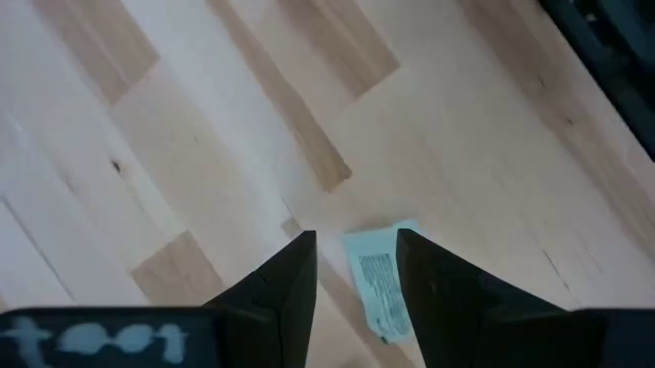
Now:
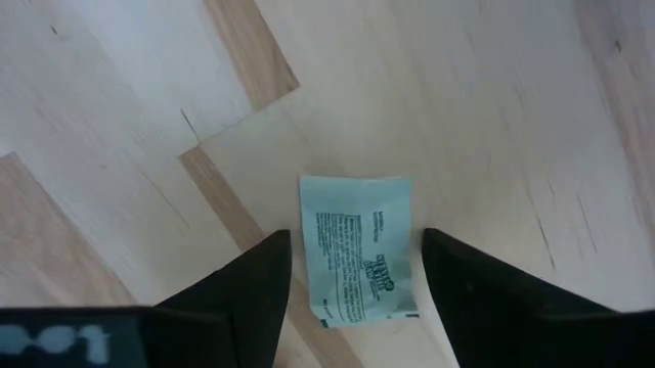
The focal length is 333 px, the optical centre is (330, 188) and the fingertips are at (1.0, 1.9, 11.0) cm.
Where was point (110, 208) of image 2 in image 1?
[239, 260]
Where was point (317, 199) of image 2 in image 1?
[358, 246]
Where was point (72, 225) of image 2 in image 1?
[216, 274]
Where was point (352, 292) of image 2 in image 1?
[395, 310]
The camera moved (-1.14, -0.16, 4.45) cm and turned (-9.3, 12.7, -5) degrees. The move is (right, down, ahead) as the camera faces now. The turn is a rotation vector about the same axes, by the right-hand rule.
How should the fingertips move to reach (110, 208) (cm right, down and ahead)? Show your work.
Same point in image 1: (239, 260)
Lens distortion: small
With the camera's turn undone = (239, 260) rotated by (9.3, -12.7, 5) degrees = (152, 197)
Shift in x = 152 - 110 = 42 px
Pixels from centre = 152 - 330 = -178 px
Depth = (focal length × move right - pixels from centre × move ahead) / shift = (333 × (-1.14) - (-178) × 4.45) / 42 = (-379.62 - (-792.1)) / 42 = 412.48 / 42 = 9.8 cm
Right of the camera = (x - centre x) × depth / focal length = (110 - 330) × 9.8 / 333 = -6.5 cm
Down from the camera = (y - centre y) × depth / focal length = (208 - 188) × 9.8 / 333 = 0.6 cm
From the fingertips = (right, down, depth) - fingertips = (-6.5, 0.6, 9.8) - (1.0, 1.9, 11.0) = (-7.5, -1.3, -1.2) cm
Between the fingers? no
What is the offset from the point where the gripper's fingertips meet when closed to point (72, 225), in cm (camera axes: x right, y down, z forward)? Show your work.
Same point in image 1: (216, 274)
Lens distortion: small
With the camera's turn undone = (216, 274) rotated by (9.3, -12.7, 5) degrees = (124, 210)
Shift in x = 124 - 72 = 52 px
Pixels from centre = 124 - 330 = -206 px
Depth = (focal length × move right - pixels from centre × move ahead) / shift = (333 × (-1.14) - (-206) × 4.45) / 52 = (-379.62 - (-916.7)) / 52 = 537.08 / 52 = 10.3 cm
Right of the camera = (x - centre x) × depth / focal length = (72 - 330) × 10.3 / 333 = -8.0 cm
Down from the camera = (y - centre y) × depth / focal length = (225 - 188) × 10.3 / 333 = 1.1 cm
From the fingertips = (right, down, depth) - fingertips = (-8.0, 1.1, 10.3) - (1.0, 1.9, 11.0) = (-9.0, -0.8, -0.7) cm
Between the fingers? no
